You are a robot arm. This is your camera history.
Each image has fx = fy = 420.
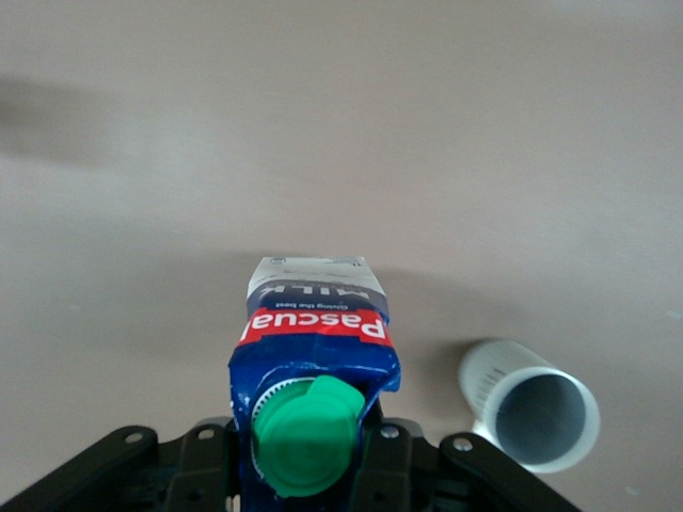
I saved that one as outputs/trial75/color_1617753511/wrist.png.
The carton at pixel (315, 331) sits 5.2 in from the camera.
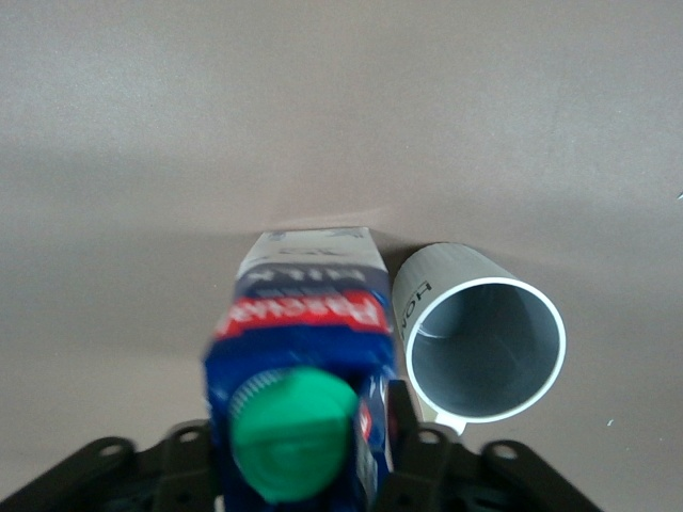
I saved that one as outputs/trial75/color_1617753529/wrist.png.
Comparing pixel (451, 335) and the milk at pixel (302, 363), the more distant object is pixel (451, 335).
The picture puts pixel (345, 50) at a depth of 10.3 in.
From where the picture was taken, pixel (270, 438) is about 4.2 in away.
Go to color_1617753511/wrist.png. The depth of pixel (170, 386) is 16.8 in.
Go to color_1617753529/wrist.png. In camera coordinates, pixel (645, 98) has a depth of 10.6 in.
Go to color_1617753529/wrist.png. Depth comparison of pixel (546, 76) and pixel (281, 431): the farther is pixel (546, 76).
